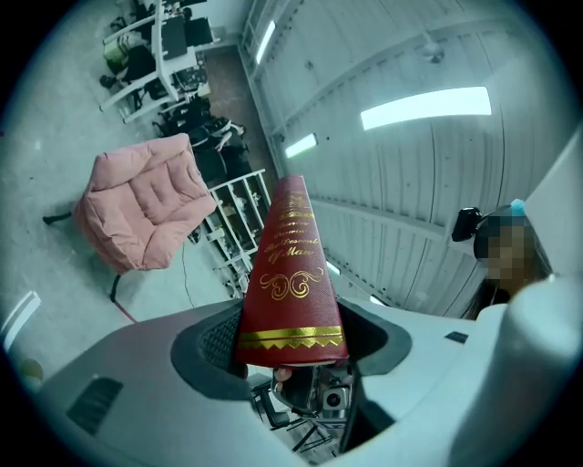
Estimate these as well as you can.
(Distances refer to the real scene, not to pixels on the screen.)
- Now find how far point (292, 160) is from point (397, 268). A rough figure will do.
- 3.5 m
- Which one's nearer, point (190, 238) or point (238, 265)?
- Point (190, 238)
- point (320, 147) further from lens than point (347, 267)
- No
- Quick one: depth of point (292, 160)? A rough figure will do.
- 3.6 m
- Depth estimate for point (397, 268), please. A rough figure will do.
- 2.0 m
